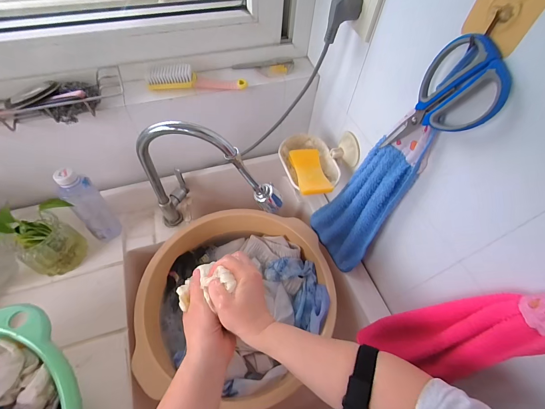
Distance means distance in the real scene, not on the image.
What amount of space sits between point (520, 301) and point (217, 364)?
1.072ft

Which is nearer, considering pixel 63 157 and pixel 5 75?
pixel 5 75

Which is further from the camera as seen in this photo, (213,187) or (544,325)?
(213,187)

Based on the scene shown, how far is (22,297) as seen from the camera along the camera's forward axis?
517mm

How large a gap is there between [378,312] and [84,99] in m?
0.651

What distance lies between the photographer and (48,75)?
0.457 metres

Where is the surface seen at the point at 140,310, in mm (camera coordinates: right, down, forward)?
(-245, 197, 498)

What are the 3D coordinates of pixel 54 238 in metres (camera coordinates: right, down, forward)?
(-0.396, 0.062, 0.489)

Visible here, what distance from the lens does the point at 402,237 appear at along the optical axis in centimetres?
42.9

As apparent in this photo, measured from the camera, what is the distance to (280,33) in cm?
54.7

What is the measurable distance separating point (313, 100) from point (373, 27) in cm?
23.9

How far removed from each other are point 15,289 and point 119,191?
0.875 ft

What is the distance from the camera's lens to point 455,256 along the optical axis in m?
0.346

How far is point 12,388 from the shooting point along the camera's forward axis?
327mm

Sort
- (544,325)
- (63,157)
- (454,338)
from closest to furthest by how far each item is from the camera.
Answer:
1. (544,325)
2. (454,338)
3. (63,157)

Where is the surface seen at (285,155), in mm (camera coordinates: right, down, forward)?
(25, -98, 532)

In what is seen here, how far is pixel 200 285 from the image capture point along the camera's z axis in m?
0.378

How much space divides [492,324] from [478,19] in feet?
0.969

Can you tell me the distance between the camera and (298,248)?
62.1 cm

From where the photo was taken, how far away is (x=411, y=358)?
15.57 inches

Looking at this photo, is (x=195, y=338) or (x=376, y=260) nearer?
(x=195, y=338)

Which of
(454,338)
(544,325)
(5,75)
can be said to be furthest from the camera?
(5,75)

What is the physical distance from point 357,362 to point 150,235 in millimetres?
494
